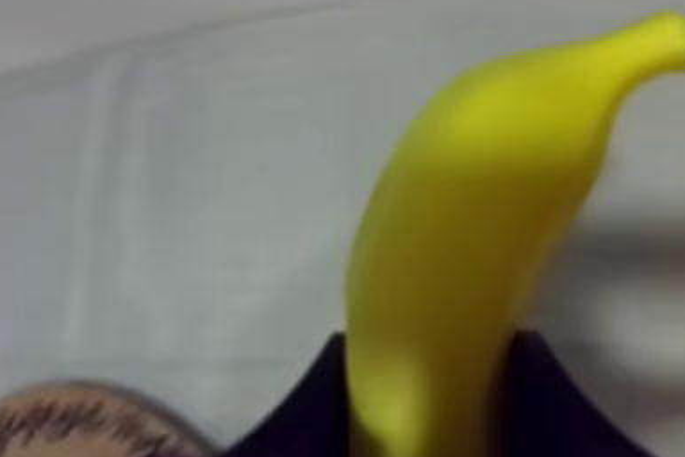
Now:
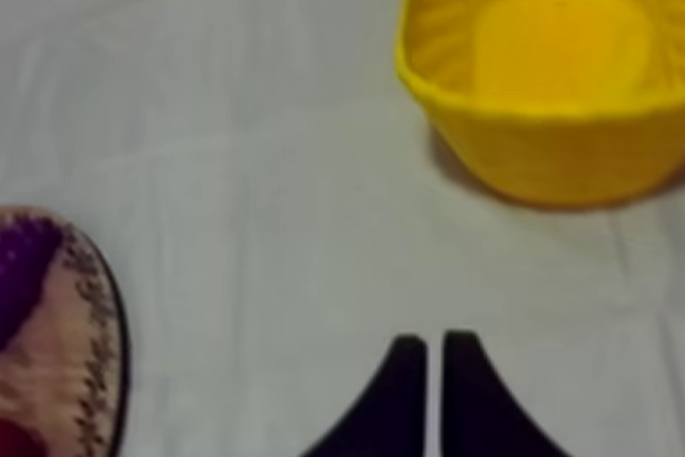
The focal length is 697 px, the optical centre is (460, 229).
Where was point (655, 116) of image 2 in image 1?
out of view
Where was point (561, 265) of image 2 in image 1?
out of view
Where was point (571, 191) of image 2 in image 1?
out of view
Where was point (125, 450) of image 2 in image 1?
out of view
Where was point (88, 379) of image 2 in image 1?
out of view
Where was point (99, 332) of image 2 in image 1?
out of view
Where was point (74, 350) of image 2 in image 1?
out of view
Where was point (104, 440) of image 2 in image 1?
out of view
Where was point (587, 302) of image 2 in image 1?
out of view
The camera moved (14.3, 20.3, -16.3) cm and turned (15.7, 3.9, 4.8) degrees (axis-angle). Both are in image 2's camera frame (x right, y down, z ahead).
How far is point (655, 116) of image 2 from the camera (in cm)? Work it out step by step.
Same point in image 1: out of view, so can't triangulate
Depth by eye ~ 30.4 cm
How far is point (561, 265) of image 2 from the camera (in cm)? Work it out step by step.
Same point in image 1: out of view, so can't triangulate
Depth by eye ~ 38.2 cm
